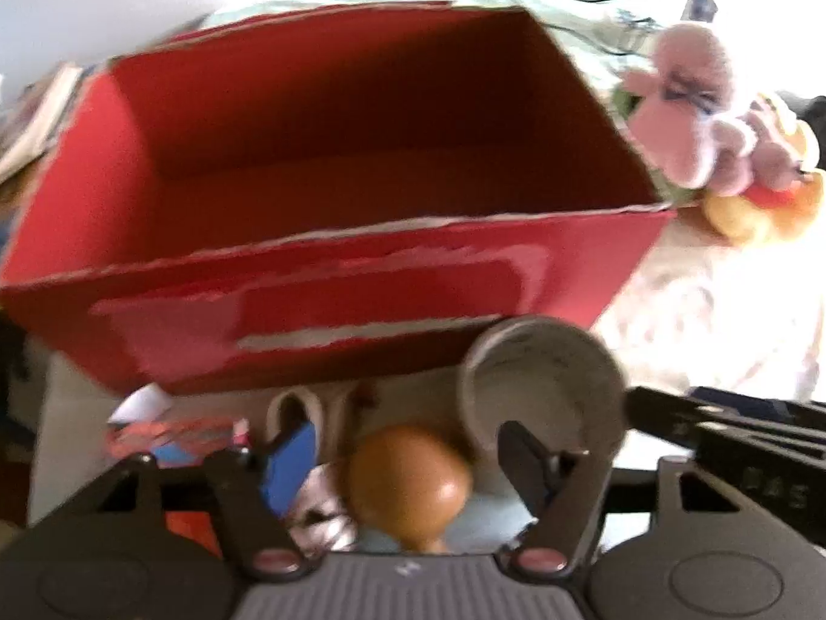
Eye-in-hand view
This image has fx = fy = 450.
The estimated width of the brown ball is 0.05m.
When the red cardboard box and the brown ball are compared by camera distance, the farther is the red cardboard box.
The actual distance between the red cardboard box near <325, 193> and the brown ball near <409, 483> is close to 0.22m.
